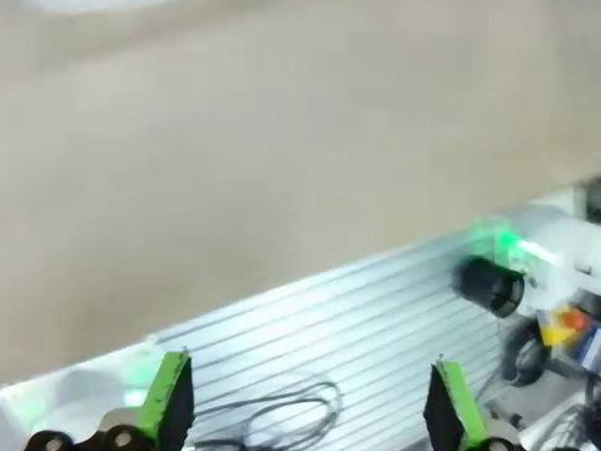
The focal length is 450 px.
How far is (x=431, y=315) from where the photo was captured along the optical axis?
747mm

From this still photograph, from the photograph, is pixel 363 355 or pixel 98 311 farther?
pixel 363 355

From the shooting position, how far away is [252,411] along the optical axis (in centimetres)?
65.4

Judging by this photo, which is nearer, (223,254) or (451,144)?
(223,254)

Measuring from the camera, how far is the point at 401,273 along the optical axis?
702 millimetres

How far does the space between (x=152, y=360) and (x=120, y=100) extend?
1.175 feet

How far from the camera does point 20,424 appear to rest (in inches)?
19.87

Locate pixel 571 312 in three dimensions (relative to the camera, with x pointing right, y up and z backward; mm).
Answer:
(534, -161, -771)

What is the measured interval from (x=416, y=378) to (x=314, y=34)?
610 mm

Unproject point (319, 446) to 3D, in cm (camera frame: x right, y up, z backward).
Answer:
(3.6, -38.1, -72.2)

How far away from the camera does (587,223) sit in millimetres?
672

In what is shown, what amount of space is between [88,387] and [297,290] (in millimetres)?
319

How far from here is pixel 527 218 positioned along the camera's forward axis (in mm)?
743

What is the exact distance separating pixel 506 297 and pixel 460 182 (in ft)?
0.86

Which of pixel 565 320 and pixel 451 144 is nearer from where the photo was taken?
pixel 451 144

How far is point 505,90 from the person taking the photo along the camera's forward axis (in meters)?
0.53

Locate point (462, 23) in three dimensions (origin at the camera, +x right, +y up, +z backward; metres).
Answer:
(0.192, 0.242, -0.482)

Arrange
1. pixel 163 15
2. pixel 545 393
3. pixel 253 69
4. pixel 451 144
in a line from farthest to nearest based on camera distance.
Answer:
pixel 545 393 → pixel 451 144 → pixel 253 69 → pixel 163 15

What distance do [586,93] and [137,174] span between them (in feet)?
2.10

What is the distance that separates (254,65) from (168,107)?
90mm

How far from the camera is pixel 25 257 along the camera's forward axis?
0.37m

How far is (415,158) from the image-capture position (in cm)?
50.0

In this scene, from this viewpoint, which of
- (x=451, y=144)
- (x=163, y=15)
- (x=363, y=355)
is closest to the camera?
(x=163, y=15)
